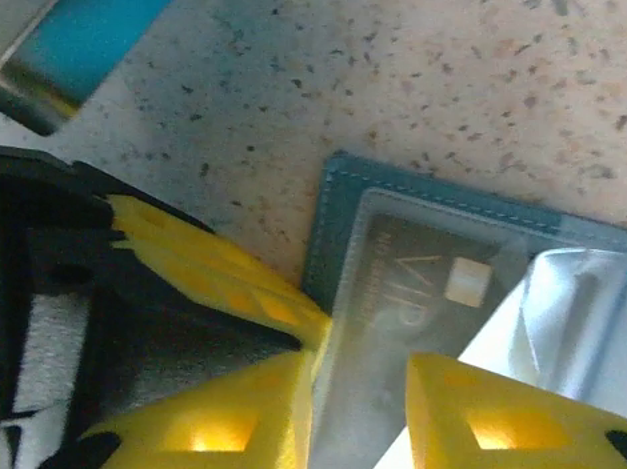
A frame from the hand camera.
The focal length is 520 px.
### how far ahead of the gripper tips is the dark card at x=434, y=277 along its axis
It's 3.9 cm.

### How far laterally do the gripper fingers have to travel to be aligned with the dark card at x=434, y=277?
2.0 cm to the right to line up with the dark card at x=434, y=277.

